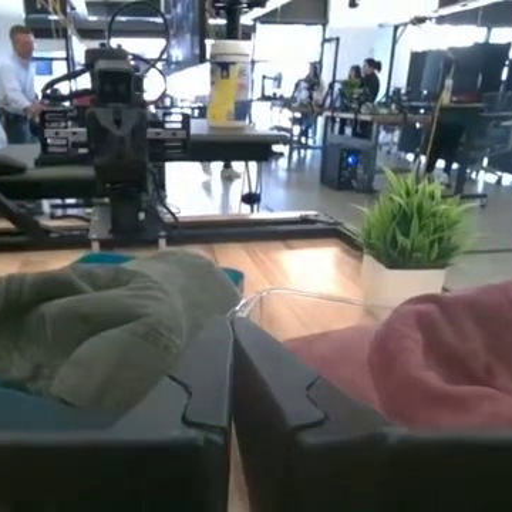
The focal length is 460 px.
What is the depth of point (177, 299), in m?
0.337
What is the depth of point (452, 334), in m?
0.245
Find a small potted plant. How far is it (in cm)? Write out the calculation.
Location: (414, 236)
Endpoints: (374, 305), (438, 184)
Span in the image = √((438 − 374)² + (305 − 184)²) = 137 px
Actual span ≈ 14.6 cm
Distance = focal length × actual span / span in the image = 460 × 14.6 / 137 = 49.0 cm
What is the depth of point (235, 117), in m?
1.228
